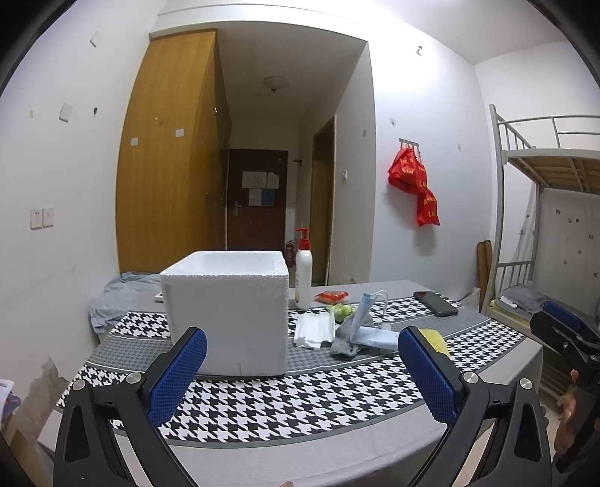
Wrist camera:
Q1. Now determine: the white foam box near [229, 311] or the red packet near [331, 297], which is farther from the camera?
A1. The red packet, I'd say.

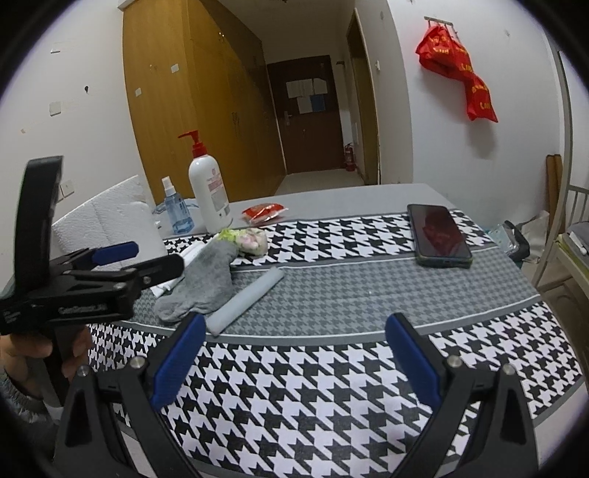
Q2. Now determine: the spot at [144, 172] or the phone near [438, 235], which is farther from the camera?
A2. The spot at [144, 172], I'd say.

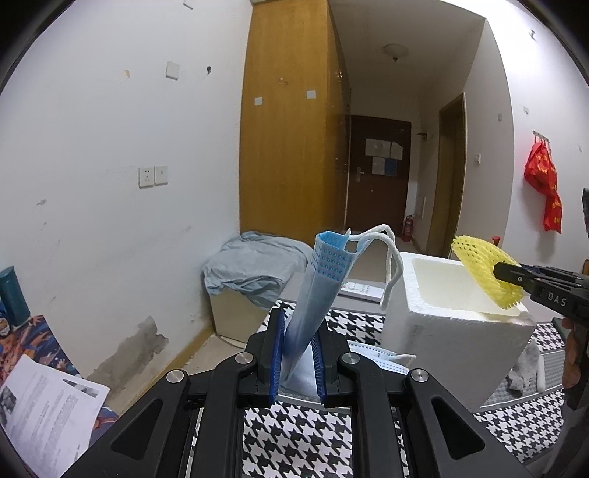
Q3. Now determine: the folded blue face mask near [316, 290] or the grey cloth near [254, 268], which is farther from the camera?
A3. The grey cloth, I'd say.

